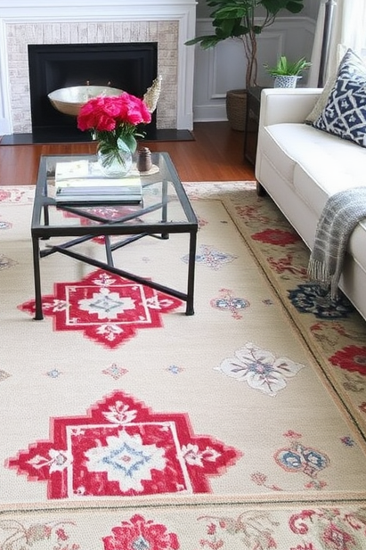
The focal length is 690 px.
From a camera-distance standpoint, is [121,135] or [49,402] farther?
[121,135]

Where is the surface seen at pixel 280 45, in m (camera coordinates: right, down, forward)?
(0.83, -1.97, 5.87)

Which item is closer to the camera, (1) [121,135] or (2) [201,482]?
(2) [201,482]

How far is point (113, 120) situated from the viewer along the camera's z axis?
9.82 ft

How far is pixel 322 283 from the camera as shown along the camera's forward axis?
10.1 feet

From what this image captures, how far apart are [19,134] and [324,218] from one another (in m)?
3.33

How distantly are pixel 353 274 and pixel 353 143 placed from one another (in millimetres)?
1094

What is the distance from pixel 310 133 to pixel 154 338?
172 cm

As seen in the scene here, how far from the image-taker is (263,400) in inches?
100

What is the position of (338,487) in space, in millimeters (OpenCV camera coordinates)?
(453, 620, 2204)

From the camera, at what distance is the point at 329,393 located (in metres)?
2.61

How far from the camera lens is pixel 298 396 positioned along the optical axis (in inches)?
102

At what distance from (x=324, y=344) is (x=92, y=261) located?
1073 millimetres

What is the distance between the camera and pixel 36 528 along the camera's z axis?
1.98 metres

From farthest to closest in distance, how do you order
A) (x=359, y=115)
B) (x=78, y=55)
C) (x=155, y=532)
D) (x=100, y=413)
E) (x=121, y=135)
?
(x=78, y=55)
(x=359, y=115)
(x=121, y=135)
(x=100, y=413)
(x=155, y=532)

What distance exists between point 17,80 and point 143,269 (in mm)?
2777

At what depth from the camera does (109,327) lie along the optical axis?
292 centimetres

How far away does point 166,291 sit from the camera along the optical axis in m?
3.10

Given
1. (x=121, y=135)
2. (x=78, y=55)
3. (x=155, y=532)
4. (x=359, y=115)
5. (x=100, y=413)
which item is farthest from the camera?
(x=78, y=55)

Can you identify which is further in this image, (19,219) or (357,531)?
(19,219)

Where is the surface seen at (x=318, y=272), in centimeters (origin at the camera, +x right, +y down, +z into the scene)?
(57, -2, 305)

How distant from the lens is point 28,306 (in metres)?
3.05

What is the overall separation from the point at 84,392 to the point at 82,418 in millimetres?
141
